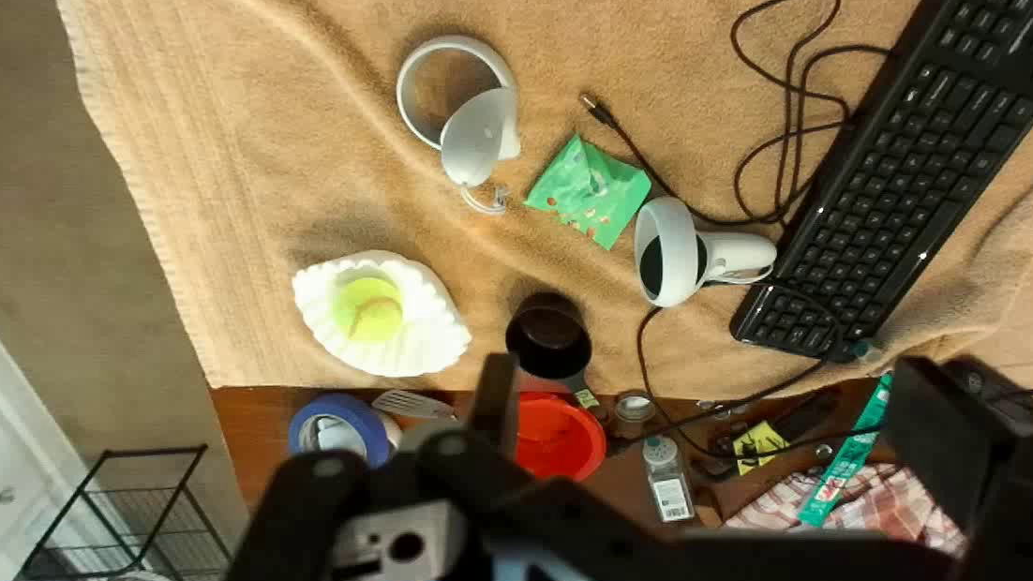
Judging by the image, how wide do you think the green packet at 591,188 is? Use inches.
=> roughly 3.3 in
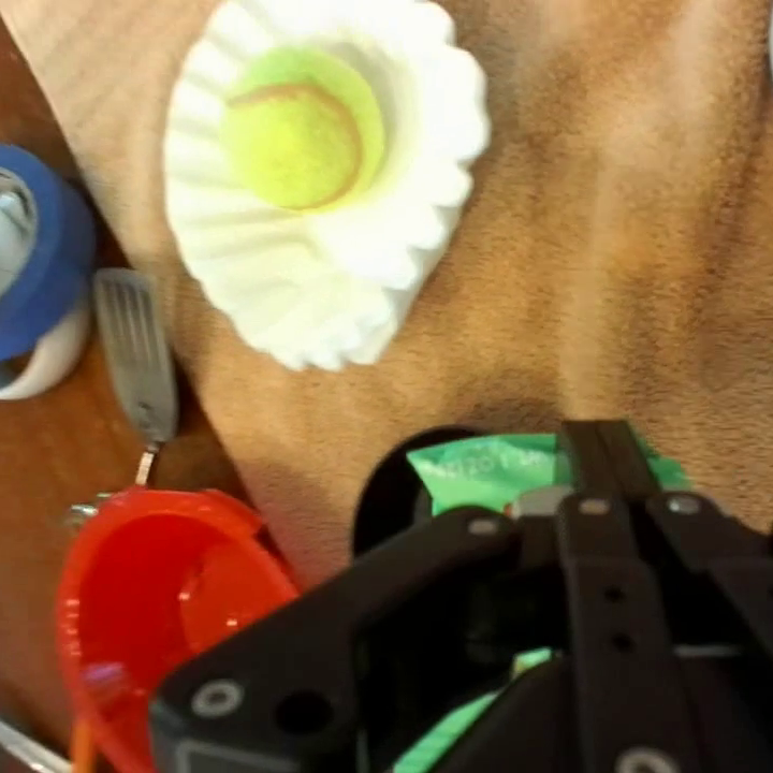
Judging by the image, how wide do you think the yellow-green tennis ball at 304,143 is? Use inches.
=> roughly 2.5 in
